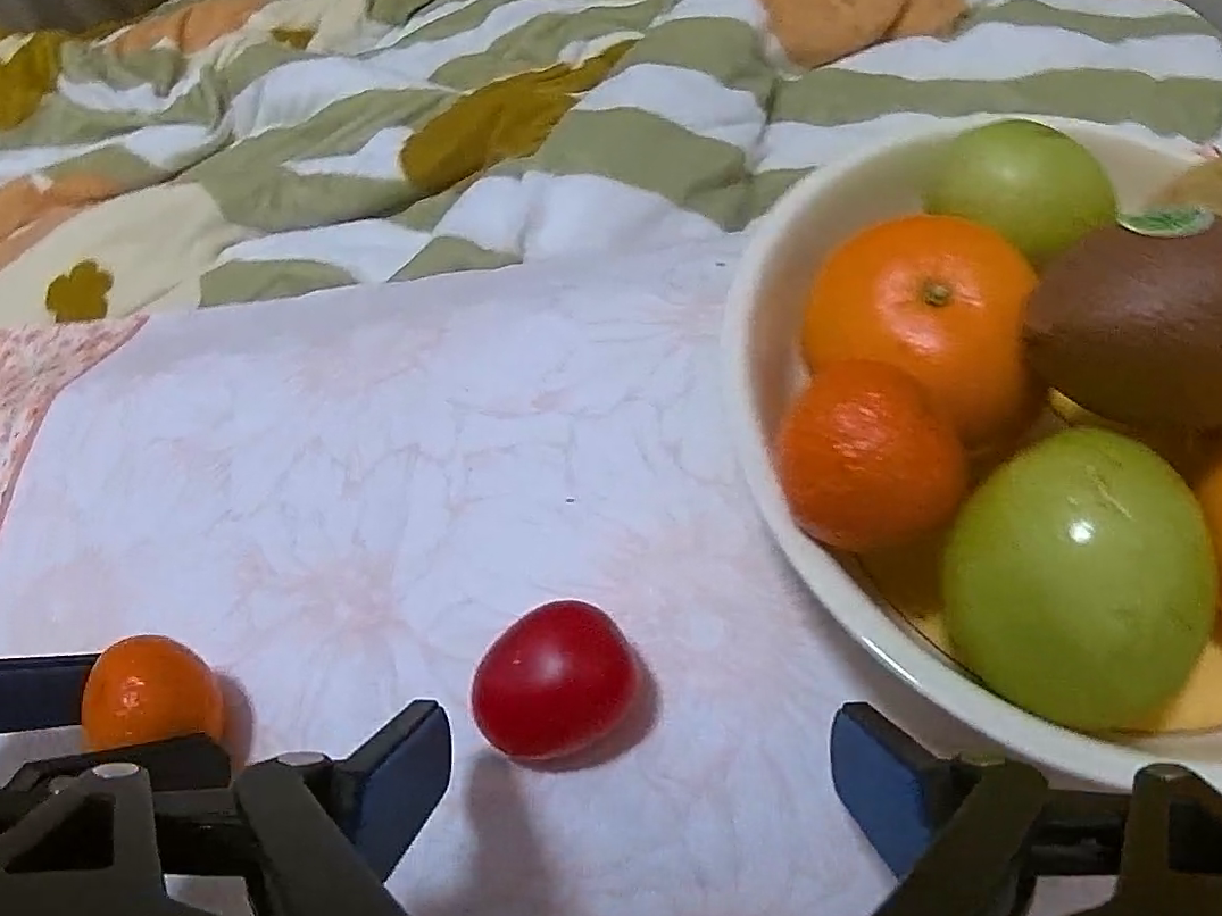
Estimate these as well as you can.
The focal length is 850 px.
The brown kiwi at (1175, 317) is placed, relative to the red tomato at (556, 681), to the right in this shot.
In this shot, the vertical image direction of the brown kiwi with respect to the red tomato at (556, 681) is up.
